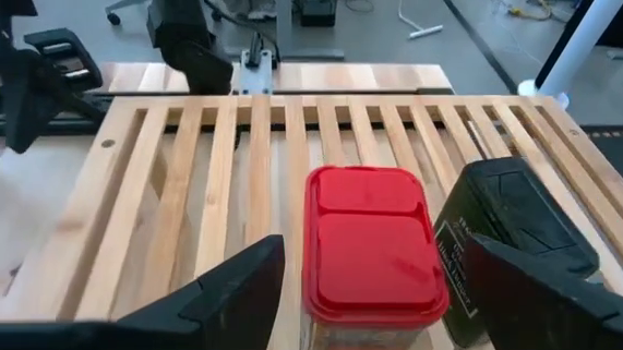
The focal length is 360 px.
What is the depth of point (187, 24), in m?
0.40
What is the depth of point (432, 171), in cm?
27.1
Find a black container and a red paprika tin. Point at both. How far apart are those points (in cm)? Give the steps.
Black container: at (531, 209), depth ≈ 13.4 cm
Red paprika tin: at (371, 268), depth ≈ 11.3 cm
Offset across the image ≈ 6.5 cm
Depth offset = 13.4 − 11.3 = 2.1 cm
Straight-line distance = √(offset across the image² + depth offset²) = √(6.5² + 2.1²) = 6.8 cm
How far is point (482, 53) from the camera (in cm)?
240.1
